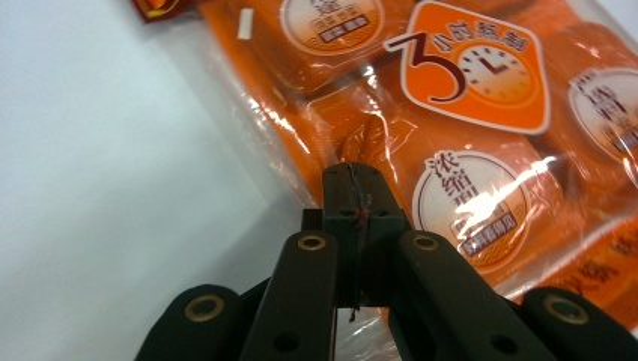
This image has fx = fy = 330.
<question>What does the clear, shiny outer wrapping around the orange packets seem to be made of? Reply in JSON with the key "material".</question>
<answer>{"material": "plastic"}</answer>
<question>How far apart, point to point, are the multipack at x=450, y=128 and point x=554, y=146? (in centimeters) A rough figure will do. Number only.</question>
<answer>4</answer>
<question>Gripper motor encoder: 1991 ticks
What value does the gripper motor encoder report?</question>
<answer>1991 ticks</answer>
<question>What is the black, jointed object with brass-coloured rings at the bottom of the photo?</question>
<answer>A robot gripper</answer>
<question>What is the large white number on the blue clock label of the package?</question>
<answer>The clock label is orange, not blue, and its large number is a dark 3 with a white outline.</answer>
